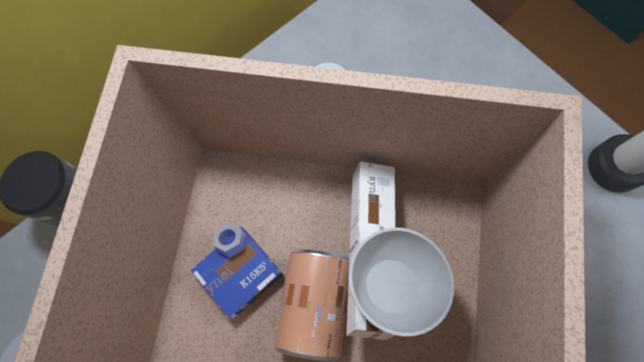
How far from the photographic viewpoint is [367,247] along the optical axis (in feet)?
1.442

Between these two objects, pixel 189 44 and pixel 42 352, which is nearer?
pixel 42 352

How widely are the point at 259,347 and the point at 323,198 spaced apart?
0.641 ft

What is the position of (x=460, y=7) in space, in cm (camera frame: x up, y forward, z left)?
(25.5, 65.1, -20.3)

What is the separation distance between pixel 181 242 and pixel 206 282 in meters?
0.075

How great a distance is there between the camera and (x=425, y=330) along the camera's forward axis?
400mm

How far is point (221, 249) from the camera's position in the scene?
0.504 metres

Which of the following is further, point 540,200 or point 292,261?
point 292,261

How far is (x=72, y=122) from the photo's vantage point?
0.867 meters

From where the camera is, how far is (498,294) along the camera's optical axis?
1.494 feet

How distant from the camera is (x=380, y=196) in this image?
1.644 ft

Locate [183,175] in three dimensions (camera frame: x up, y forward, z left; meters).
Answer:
(0.007, 0.547, 0.171)

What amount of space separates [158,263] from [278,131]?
0.205 meters

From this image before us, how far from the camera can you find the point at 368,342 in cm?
51.8

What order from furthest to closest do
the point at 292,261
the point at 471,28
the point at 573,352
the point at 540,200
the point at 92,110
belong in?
the point at 92,110 > the point at 471,28 > the point at 292,261 > the point at 540,200 > the point at 573,352

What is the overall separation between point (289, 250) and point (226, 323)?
11.4 cm

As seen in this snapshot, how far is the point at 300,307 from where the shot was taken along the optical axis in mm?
463
